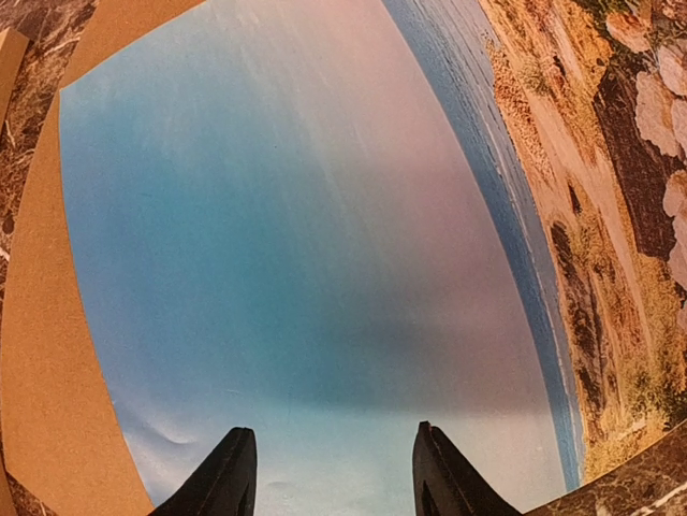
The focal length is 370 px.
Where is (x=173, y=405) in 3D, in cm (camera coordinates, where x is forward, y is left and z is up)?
(14.8, 7.3, -6.7)

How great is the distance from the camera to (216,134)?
15.4 cm

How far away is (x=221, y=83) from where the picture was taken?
0.157m

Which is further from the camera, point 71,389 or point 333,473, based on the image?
point 71,389

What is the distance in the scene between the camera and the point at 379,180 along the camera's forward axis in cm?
14.3

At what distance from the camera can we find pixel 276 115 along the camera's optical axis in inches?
5.95

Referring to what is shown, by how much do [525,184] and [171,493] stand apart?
0.217 m

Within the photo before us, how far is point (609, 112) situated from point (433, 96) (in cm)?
8.8

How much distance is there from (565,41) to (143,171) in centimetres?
21.8

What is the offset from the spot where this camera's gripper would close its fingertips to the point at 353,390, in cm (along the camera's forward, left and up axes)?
(4.4, -0.7, 0.0)

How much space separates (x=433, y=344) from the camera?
13.5cm

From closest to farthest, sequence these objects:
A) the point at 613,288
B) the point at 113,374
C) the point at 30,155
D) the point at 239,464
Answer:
the point at 239,464 → the point at 613,288 → the point at 113,374 → the point at 30,155

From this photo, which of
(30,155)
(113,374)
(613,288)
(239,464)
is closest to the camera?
(239,464)

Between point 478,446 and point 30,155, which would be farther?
point 30,155

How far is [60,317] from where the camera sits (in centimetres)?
16.1

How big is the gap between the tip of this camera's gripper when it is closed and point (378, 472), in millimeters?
57

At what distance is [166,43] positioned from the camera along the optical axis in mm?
165

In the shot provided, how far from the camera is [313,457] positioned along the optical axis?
0.138m

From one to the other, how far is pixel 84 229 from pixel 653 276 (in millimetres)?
279

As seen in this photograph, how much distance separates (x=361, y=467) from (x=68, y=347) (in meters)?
0.161

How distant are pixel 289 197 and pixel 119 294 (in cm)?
9.5

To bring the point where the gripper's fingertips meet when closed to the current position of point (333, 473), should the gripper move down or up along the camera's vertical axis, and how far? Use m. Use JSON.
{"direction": "down", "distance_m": 0.038}

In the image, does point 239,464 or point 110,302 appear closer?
point 239,464

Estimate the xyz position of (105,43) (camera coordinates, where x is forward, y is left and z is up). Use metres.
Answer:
(0.173, 0.143, 0.135)

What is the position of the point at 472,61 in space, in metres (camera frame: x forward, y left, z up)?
(0.141, -0.062, 0.088)

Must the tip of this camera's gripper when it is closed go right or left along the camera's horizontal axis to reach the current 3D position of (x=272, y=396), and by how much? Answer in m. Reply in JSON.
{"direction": "left", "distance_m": 0.026}

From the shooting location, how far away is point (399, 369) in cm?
13.6
